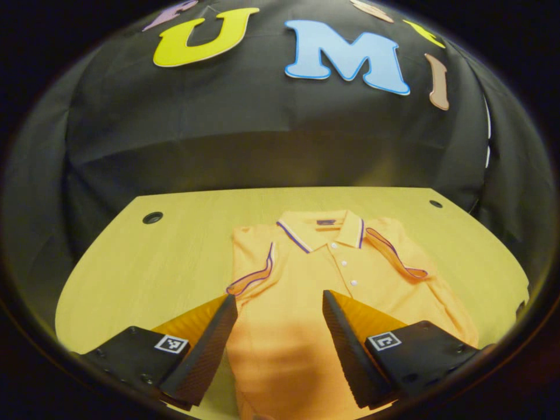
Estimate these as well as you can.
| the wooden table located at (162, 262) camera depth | 26.7 cm |
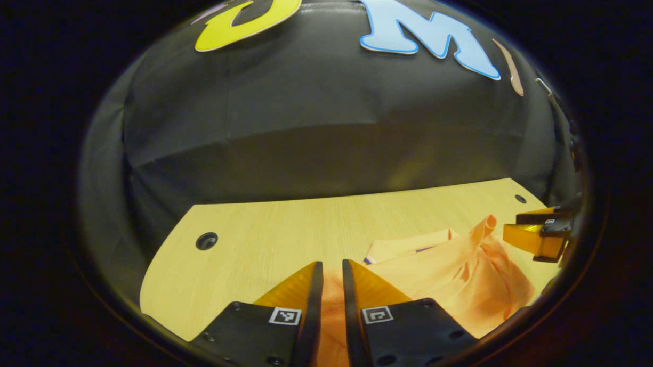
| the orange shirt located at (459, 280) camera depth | 14.6 cm |
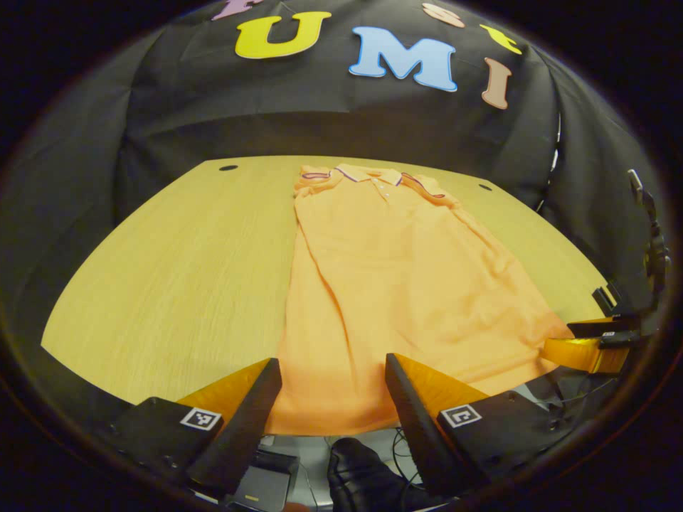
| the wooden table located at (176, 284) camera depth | 20.5 cm |
